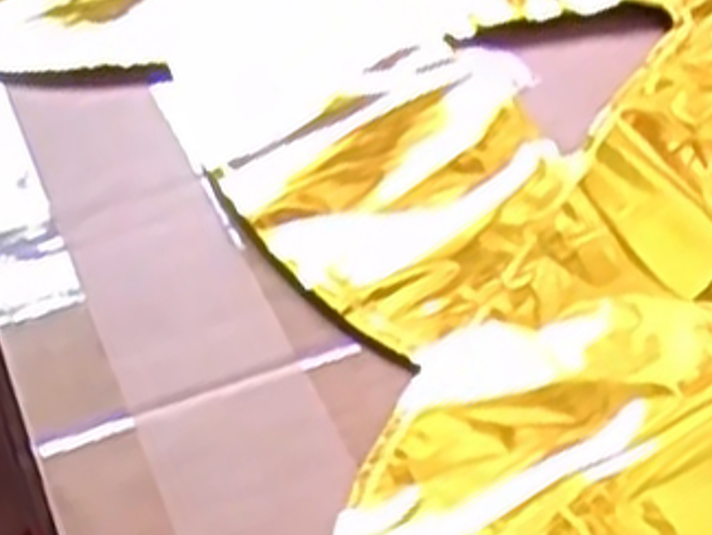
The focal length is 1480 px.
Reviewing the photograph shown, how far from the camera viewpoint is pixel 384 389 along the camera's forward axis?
407 mm

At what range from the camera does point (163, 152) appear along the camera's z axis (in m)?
0.492

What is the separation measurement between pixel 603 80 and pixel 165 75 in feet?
0.504

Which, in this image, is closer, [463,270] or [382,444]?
[382,444]

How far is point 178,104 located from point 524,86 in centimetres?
12.0

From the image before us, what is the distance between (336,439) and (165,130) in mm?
151

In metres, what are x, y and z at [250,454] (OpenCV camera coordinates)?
(-0.028, 0.050, 0.397)

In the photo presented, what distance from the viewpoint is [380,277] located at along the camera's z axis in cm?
43.9

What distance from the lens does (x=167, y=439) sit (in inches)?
16.04

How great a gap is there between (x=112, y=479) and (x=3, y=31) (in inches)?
9.48

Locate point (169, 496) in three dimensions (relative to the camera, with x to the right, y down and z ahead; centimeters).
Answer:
(-5.0, 6.1, 39.1)

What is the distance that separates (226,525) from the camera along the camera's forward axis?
0.383 m

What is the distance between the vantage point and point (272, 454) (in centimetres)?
39.7

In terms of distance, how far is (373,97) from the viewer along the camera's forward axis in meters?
0.496

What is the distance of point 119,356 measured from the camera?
0.427 metres

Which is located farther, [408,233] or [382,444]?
[408,233]

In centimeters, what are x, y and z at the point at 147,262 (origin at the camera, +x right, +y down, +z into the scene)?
(-6.3, -0.2, 45.1)

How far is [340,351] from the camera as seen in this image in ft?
1.397

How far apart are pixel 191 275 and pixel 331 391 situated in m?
0.060

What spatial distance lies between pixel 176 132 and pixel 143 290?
0.078m
